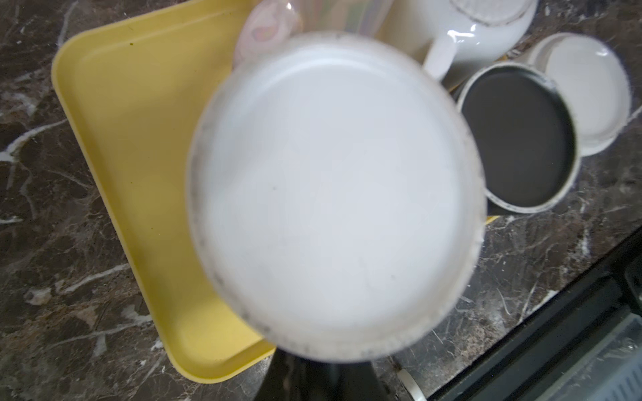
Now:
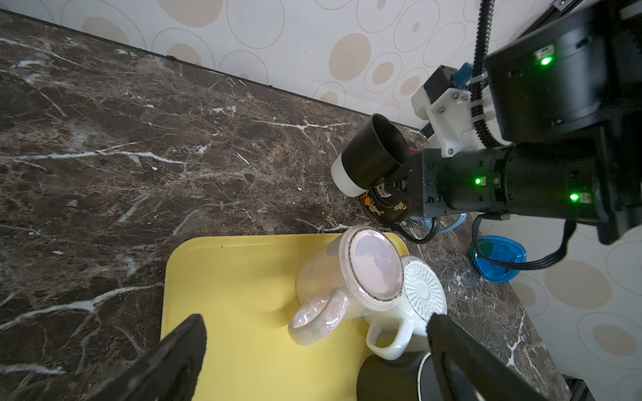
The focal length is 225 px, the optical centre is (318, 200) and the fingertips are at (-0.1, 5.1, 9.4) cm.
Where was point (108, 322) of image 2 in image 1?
[38, 168]
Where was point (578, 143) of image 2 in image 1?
out of view
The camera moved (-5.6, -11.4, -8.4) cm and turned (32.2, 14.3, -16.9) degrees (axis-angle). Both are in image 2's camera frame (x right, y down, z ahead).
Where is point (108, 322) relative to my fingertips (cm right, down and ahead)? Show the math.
In image 1: (38, 168)
Lens distortion: small
Without the rotation = (38, 168) rotated by (-32.2, -14.3, 16.9) degrees = (-138, 183)
Disparity in x = -138 − 108 = -246 px
Pixels from centre = -138 − 318 = -456 px
Depth = (focal length × move right − pixels from centre × move ahead) / disparity = (225 × (-5.6) − (-456) × (-8.4)) / (-246) = (-1260 − 3830.4) / (-246) = -5090.4 / (-246) = 20.7 cm
Right of the camera ≈ -19.4 cm
Down from the camera ≈ 10.5 cm
From the fingertips = (right, down, depth) − fingertips = (-19.4, 10.5, 20.7) − (-0.1, 5.1, 9.4) = (-19.3, 5.4, 11.3) cm
Is that point where the fingertips would close? no
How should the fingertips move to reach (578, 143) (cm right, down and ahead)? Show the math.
In image 1: out of view, so can't triangulate
Estimated depth ≈ 14.8 cm
Right of the camera ≈ 17.2 cm
Down from the camera ≈ -3.6 cm
From the fingertips = (right, down, depth) − fingertips = (17.2, -3.6, 14.8) − (-0.1, 5.1, 9.4) = (17.3, -8.7, 5.4) cm
Is that point where the fingertips would close? no
